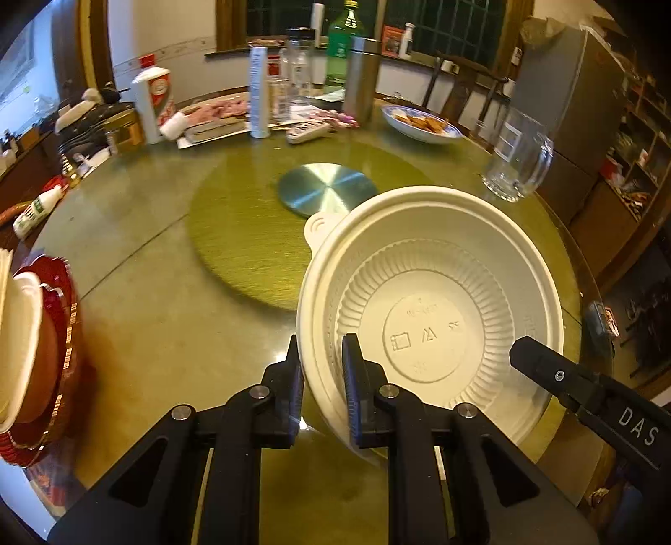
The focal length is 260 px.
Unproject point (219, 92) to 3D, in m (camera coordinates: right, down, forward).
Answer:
(-0.373, -0.656, 0.702)

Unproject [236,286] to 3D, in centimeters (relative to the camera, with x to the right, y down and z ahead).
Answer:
(-7.5, 1.0, 21.5)

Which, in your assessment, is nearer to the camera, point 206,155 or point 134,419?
point 134,419

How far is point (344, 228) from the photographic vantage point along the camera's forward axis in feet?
0.378

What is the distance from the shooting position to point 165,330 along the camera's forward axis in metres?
0.203

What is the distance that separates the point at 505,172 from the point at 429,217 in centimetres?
32.6

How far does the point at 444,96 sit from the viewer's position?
3.841ft

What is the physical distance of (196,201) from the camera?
281 mm

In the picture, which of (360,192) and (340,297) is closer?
(340,297)

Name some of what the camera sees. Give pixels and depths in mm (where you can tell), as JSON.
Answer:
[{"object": "disposable bowl", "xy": [427, 319], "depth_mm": 146}, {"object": "round glass-topped table", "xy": [159, 302]}]

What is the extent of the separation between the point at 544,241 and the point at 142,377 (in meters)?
0.605

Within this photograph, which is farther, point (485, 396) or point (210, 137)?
point (210, 137)

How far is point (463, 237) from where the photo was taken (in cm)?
14.2

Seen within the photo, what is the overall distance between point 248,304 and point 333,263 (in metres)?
0.138

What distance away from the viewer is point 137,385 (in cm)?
16.8

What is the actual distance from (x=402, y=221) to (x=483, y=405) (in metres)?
0.120

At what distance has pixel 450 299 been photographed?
0.150 m

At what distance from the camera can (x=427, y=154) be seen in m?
0.435
